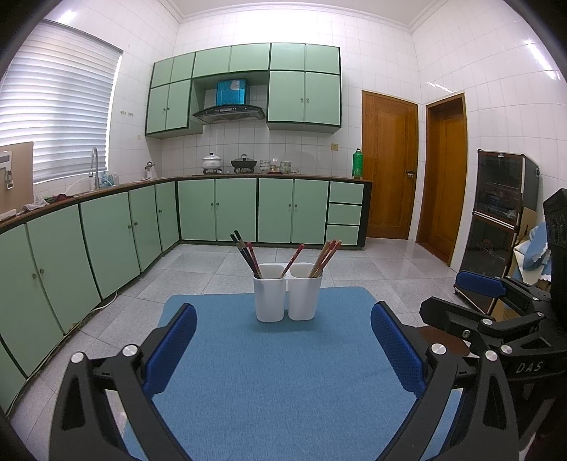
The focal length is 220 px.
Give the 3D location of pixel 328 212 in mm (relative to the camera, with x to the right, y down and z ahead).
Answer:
(474, -297, 2221)

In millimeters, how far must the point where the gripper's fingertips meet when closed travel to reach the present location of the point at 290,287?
341

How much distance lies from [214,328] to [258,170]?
218.5 centimetres

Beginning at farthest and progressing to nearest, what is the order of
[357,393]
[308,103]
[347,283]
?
[308,103]
[347,283]
[357,393]

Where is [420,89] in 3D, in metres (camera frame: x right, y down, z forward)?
(1.992, -2.203, 2.090)

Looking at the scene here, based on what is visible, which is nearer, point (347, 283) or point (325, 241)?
point (347, 283)

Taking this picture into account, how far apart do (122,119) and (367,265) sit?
9.861 ft

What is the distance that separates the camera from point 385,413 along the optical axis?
242mm

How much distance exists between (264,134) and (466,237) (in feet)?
8.55

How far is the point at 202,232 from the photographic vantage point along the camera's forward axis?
2348 mm

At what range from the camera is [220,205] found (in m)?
2.24

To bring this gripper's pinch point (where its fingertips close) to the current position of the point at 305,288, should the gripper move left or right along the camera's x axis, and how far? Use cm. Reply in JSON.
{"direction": "right", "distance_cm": 4.9}

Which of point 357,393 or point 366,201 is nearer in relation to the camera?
point 357,393

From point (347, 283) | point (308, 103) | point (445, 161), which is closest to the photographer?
point (347, 283)

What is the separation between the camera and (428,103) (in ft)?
6.64

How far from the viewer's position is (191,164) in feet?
8.48

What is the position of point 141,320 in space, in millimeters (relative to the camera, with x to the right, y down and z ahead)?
(-883, 494, 1081)

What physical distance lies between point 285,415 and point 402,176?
3051 millimetres

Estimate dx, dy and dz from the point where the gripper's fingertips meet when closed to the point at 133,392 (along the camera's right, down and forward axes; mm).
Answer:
(-46, 12, -88)

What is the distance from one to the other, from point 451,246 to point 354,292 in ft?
7.51

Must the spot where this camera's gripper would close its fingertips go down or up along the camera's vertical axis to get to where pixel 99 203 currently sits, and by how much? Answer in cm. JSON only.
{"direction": "up", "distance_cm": 28.2}

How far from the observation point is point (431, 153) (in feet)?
7.44

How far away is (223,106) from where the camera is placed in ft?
6.39

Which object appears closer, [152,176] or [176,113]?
[176,113]

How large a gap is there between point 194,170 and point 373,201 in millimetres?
2422

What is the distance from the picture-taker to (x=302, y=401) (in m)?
0.29

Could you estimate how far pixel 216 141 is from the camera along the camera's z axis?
8.171ft
